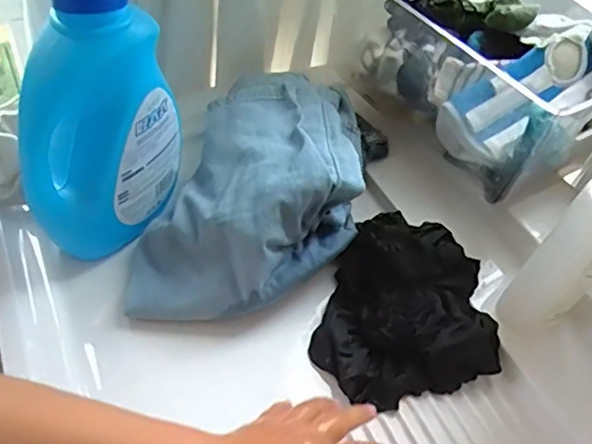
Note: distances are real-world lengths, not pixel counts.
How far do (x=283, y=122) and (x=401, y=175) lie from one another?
18.4cm

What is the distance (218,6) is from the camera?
71.6cm

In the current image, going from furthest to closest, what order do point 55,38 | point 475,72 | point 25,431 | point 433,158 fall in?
1. point 433,158
2. point 475,72
3. point 55,38
4. point 25,431

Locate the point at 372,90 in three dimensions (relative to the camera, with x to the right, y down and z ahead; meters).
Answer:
(0.095, -0.169, 0.739)

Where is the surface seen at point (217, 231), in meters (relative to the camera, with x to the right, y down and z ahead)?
(-0.075, 0.008, 0.534)

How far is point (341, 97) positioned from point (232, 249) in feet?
0.989

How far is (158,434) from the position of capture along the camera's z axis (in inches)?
14.03

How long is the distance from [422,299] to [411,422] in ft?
0.373

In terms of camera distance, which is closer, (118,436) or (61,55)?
(118,436)

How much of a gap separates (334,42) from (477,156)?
0.283m

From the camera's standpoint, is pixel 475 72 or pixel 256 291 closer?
pixel 256 291

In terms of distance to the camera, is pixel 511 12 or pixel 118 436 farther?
pixel 511 12

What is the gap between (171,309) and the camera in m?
0.540

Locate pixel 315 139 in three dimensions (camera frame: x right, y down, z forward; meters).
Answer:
(0.019, -0.088, 0.606)

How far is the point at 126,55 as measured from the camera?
468 millimetres

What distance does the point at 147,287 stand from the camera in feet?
1.783

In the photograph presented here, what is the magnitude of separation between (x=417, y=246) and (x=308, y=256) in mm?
107

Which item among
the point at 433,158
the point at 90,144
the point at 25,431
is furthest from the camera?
the point at 433,158

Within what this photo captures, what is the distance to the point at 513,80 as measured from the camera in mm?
645

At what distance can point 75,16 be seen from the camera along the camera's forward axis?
425mm

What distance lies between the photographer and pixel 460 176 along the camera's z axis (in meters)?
0.729

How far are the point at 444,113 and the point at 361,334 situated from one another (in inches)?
10.50

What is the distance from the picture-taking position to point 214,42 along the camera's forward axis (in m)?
0.754
